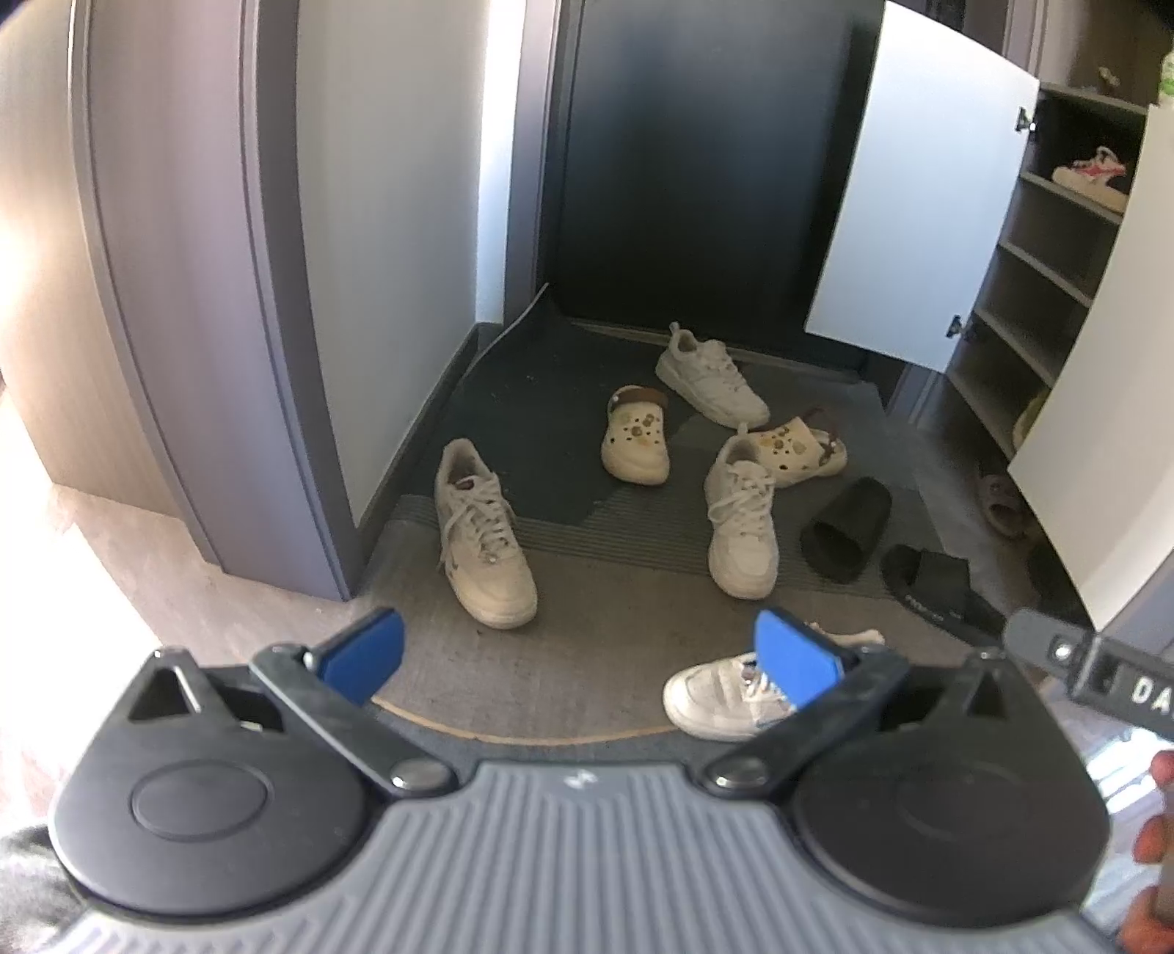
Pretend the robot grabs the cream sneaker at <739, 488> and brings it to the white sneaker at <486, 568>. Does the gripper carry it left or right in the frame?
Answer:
left
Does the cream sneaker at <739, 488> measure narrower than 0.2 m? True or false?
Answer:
true
